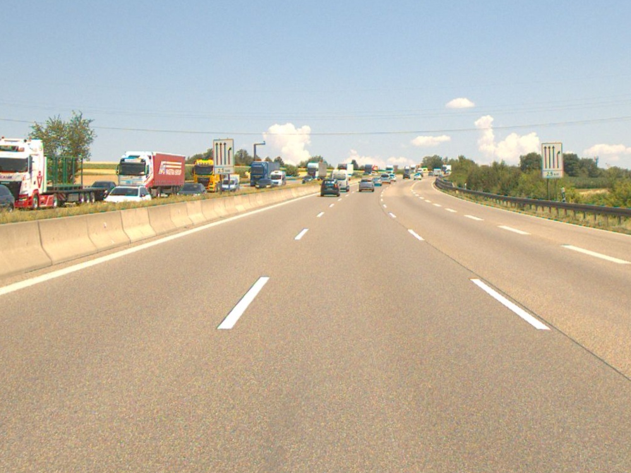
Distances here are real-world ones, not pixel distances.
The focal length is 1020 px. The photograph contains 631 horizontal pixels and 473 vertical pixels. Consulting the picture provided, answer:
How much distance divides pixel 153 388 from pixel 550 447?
312 cm

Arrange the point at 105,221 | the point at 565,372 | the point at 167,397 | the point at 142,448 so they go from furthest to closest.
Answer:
the point at 105,221, the point at 565,372, the point at 167,397, the point at 142,448

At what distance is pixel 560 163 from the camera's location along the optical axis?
60.4 m

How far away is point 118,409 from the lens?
7.12 metres

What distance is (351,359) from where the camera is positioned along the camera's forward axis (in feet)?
30.2

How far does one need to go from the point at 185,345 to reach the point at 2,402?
8.90 feet

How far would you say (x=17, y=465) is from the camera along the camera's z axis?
574 centimetres

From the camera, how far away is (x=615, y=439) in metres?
6.34

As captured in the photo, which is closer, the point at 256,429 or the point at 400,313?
the point at 256,429

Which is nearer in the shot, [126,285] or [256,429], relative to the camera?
[256,429]

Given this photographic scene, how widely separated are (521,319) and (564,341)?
1.73 m

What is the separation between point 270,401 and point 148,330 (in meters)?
3.80

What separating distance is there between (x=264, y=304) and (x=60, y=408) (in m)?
6.33

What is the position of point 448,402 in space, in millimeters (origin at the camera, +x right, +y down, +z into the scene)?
(971, 1148, 7429)

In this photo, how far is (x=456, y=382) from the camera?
8182mm

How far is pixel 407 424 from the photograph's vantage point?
22.0 ft

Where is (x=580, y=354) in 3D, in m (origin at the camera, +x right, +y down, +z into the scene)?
(2.49, 1.06, 9.54)

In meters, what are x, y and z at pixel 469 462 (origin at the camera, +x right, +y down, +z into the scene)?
(0.88, 1.22, 5.82)

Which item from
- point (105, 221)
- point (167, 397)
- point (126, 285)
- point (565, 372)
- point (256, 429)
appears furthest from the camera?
point (105, 221)

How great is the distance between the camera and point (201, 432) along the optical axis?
21.4 ft

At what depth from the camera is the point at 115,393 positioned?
25.5 ft

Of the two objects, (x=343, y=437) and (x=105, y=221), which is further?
(x=105, y=221)

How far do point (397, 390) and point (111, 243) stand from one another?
17.2 m
